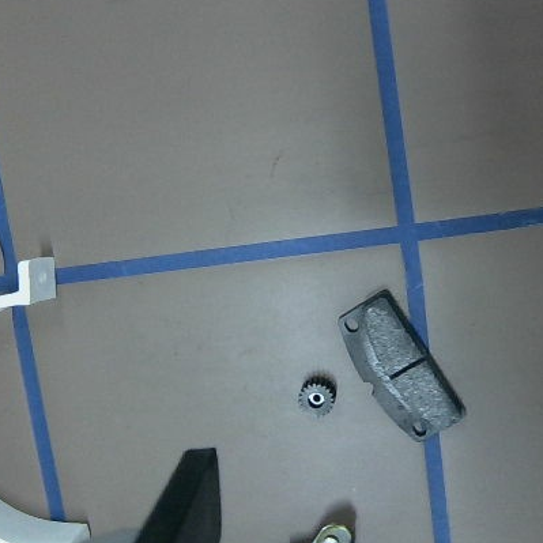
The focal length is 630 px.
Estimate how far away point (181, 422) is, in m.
0.39
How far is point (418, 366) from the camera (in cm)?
36.5
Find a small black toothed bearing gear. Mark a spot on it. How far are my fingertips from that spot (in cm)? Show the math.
Where the fingertips would meet: at (407, 458), depth: about 16.0 cm
Small black toothed bearing gear: at (317, 396), depth: about 37.9 cm
Forward = object depth - fingertip depth = 37.9 - 16.0 = 21.9 cm
Right of the fingertips: about -3.7 cm
Down from the fingertips: about 4.1 cm
Total distance = sqrt(forward^2 + right^2 + down^2) = sqrt(21.9^2 + (-3.7)^2 + 4.1^2) = 22.6 cm
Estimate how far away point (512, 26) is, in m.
0.35
